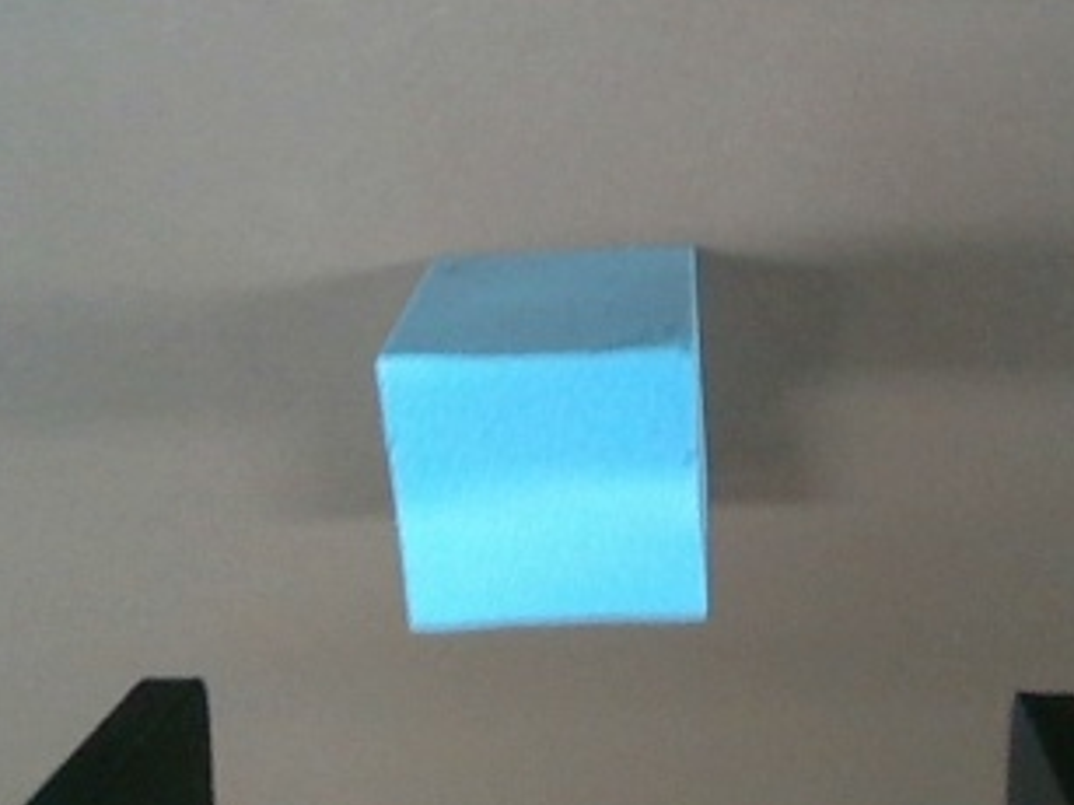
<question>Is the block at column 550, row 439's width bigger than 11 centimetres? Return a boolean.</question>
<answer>False</answer>
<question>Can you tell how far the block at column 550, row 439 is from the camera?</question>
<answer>0.253 metres.</answer>
